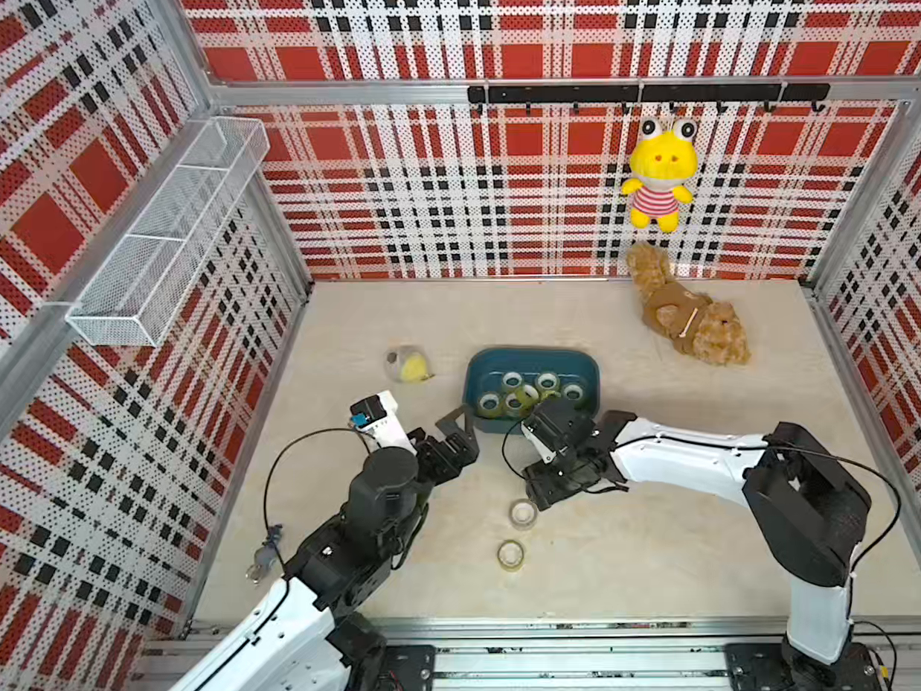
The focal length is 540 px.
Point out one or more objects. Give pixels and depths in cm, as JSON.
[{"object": "small yellow grey ball toy", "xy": [411, 364], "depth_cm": 102.8}, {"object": "brown teddy bear plush", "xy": [700, 327], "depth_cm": 104.3}]
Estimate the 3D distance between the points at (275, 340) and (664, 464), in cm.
92.8
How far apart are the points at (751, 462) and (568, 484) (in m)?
0.320
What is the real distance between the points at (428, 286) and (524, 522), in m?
0.617
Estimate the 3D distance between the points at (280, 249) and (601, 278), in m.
0.712
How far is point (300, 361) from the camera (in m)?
1.109
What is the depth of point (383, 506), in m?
0.557
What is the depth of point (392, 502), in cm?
56.4
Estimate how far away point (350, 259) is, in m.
1.252
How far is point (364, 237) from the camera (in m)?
1.200
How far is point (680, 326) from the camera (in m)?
1.037
